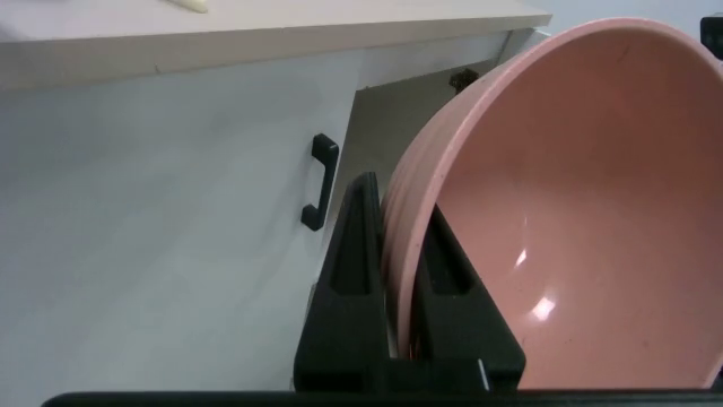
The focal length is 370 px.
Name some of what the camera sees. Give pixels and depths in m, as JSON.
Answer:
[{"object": "bowl", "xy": [576, 215], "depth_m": 0.163}]

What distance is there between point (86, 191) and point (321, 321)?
0.199 meters

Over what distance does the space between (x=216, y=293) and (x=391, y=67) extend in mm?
278

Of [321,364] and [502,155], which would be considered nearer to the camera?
[321,364]

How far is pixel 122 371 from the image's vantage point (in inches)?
12.23

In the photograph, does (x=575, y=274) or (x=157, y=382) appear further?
(x=157, y=382)

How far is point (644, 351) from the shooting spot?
5.80 inches

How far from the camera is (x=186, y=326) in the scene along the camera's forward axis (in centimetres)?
34.5

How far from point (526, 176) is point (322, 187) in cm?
22.1

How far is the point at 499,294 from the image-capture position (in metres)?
0.163

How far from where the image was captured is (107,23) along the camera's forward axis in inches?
6.81

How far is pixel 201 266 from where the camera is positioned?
31.2 centimetres

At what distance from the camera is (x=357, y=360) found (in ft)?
0.211

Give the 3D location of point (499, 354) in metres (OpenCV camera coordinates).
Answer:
(0.025, 0.026, 0.065)

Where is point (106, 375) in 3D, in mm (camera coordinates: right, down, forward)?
(-207, 138, 300)

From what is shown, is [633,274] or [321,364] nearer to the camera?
[321,364]

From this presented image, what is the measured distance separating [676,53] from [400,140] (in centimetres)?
67.8

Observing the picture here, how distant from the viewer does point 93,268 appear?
23.4cm
